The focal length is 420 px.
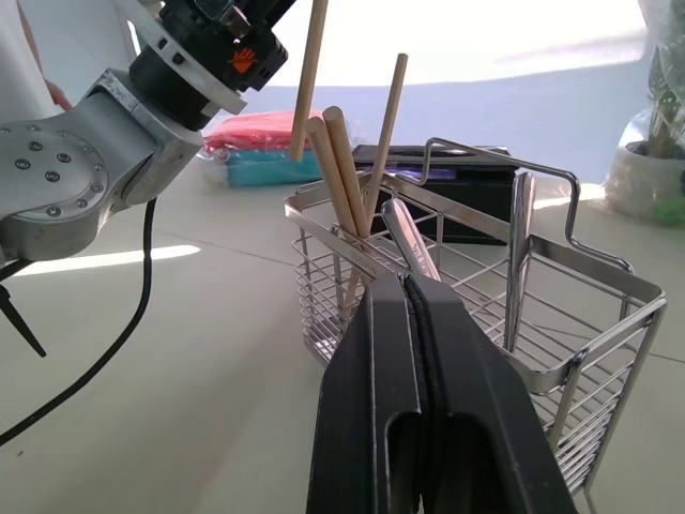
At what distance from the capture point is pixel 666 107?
46.1 cm

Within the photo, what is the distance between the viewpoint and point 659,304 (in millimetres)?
171

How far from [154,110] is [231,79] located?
0.043 m

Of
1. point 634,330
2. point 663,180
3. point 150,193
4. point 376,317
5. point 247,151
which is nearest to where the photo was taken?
point 376,317

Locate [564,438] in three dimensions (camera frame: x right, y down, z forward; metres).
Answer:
(0.107, 0.086, 0.199)

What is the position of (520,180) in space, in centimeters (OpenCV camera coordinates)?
(8.8, -3.8, 20.2)

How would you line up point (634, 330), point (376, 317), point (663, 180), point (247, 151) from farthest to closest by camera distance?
point (247, 151) → point (663, 180) → point (634, 330) → point (376, 317)

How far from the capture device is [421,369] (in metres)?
0.065

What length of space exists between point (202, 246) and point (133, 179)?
12.71 inches

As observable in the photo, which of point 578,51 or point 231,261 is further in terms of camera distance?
point 578,51

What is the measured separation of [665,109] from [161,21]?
52.3cm

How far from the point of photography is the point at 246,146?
658mm

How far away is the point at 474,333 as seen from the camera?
7.0 centimetres

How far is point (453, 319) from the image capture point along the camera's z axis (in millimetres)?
72

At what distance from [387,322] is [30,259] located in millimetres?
205

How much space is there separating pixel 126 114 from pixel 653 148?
0.554m

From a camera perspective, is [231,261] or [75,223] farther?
[231,261]

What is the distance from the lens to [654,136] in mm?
483

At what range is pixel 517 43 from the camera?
2.308ft

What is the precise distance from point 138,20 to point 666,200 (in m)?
0.576

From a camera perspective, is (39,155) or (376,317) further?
(39,155)

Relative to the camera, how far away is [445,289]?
0.268 ft

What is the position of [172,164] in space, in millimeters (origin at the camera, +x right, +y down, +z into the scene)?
(-94, -53, 234)
